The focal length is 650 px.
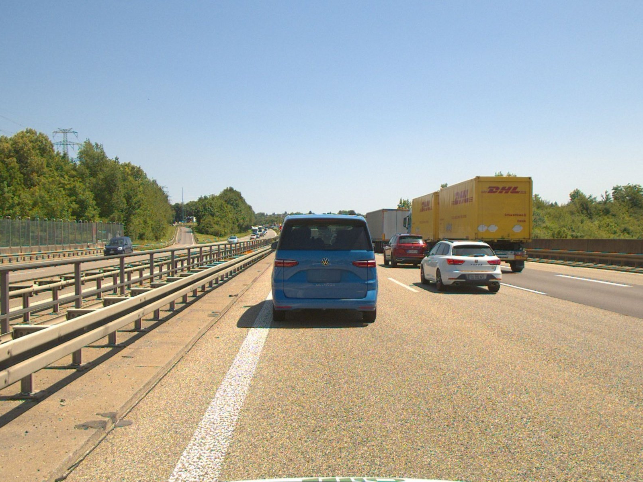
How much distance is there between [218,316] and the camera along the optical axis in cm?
1176

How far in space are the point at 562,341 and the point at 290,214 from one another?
196 inches

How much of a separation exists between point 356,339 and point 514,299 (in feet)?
25.5

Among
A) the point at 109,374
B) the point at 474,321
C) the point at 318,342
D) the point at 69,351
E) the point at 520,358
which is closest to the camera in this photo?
the point at 69,351

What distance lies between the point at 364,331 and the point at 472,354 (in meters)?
2.26

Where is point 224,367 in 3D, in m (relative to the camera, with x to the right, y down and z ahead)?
(-1.12, 1.40, 7.53)

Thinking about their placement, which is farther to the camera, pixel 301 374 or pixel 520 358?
pixel 520 358

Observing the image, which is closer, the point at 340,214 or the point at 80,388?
the point at 80,388

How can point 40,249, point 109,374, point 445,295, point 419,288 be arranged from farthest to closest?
point 40,249, point 419,288, point 445,295, point 109,374

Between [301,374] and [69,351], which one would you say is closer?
[69,351]

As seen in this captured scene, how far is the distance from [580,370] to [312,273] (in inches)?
177

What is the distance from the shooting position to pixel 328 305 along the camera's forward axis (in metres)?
10.8

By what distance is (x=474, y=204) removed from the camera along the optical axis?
28711 mm

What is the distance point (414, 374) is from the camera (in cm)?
714

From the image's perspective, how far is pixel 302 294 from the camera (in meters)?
10.9

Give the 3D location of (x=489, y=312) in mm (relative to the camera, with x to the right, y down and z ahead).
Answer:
(3417, 1381, 13226)

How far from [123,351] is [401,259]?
2459cm

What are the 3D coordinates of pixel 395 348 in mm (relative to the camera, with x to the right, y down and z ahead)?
(1004, 1393, 8815)

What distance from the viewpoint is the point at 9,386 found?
460 cm

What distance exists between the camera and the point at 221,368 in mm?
7482

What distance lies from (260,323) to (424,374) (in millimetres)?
4605

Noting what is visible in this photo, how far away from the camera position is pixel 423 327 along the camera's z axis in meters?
11.0

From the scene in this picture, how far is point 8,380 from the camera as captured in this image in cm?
449
